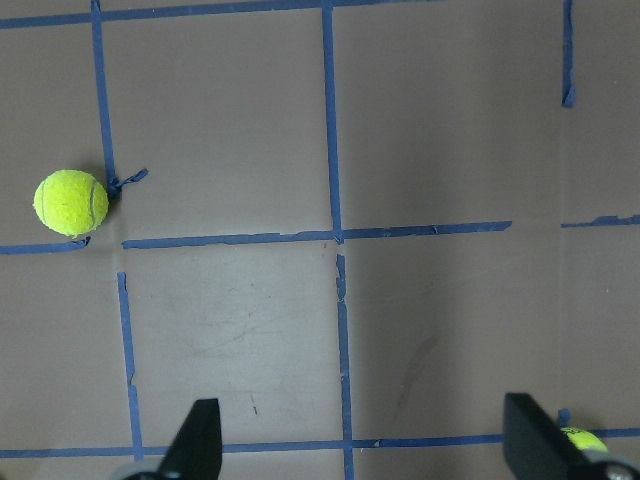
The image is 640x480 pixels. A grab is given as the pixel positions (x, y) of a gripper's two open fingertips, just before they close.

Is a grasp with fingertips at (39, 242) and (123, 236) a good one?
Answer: No

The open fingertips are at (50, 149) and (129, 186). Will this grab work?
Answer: No

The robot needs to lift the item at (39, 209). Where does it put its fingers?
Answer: [[70, 160], [80, 243]]

